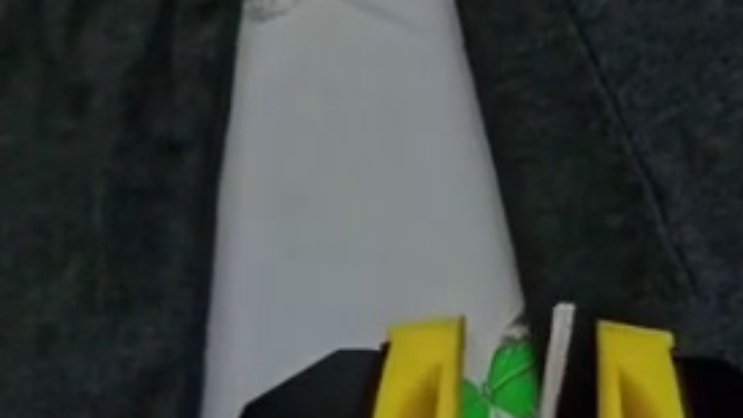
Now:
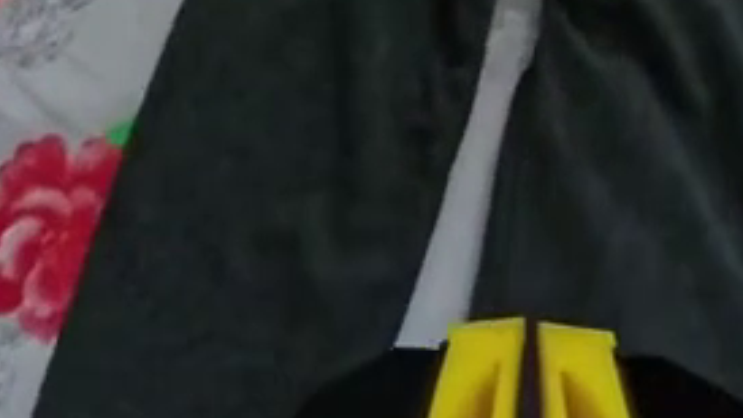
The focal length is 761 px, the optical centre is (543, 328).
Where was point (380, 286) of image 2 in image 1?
[154, 370]
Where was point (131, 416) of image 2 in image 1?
out of view
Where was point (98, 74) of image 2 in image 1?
out of view
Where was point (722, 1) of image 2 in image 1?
out of view
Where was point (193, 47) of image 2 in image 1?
out of view
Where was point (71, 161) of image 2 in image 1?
out of view
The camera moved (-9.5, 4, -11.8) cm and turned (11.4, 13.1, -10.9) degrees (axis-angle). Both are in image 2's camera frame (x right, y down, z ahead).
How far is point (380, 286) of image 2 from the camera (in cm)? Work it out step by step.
In image 1: (154, 370)
Lens distortion: too large to triangulate
Depth by eye ≈ 29.0 cm
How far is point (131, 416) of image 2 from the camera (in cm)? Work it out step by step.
In image 1: out of view, so can't triangulate
Depth by eye ≈ 25.8 cm
